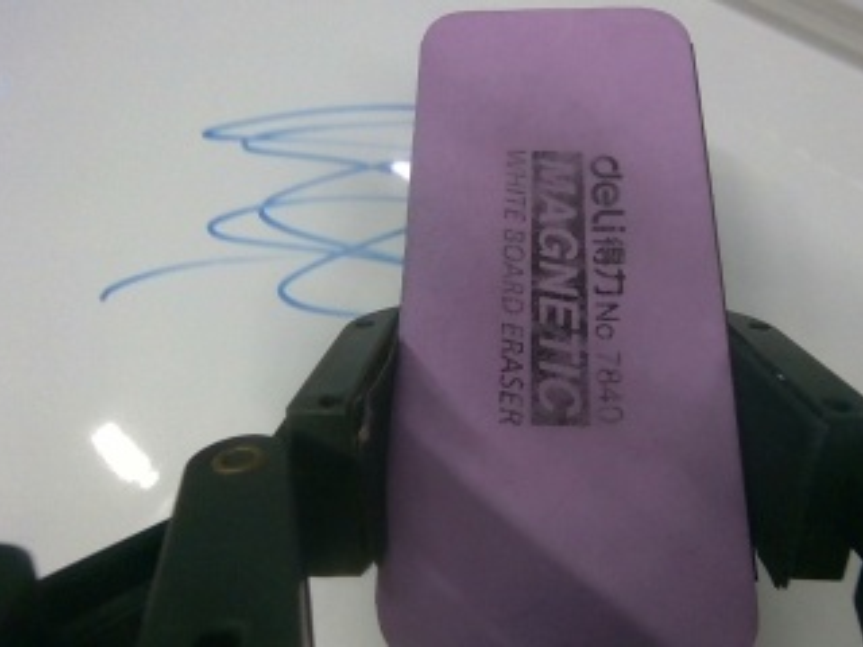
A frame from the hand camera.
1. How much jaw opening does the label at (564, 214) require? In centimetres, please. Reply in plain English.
It's about 1.8 cm across.
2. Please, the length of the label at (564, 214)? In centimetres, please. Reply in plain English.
About 4.3 cm.
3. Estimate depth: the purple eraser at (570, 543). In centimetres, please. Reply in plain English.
I'd estimate 7.7 cm.
